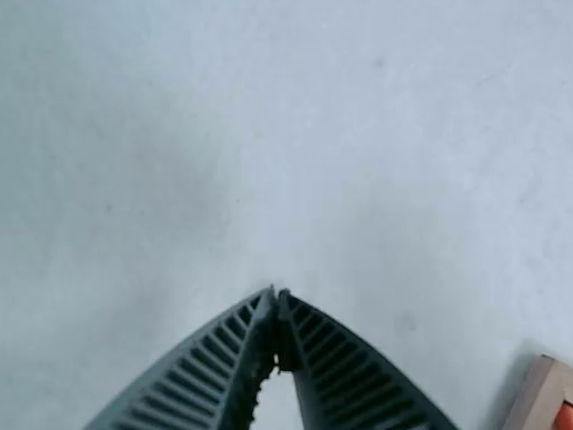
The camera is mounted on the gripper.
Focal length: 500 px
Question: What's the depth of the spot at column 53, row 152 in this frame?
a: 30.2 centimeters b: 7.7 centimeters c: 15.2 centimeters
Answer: c

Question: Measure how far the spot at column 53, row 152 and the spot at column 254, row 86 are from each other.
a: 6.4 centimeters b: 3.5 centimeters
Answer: a

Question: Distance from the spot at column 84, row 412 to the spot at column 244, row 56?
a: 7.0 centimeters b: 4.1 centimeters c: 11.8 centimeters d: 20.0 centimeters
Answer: c

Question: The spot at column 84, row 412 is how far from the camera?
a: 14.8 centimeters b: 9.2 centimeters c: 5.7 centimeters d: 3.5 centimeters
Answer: a

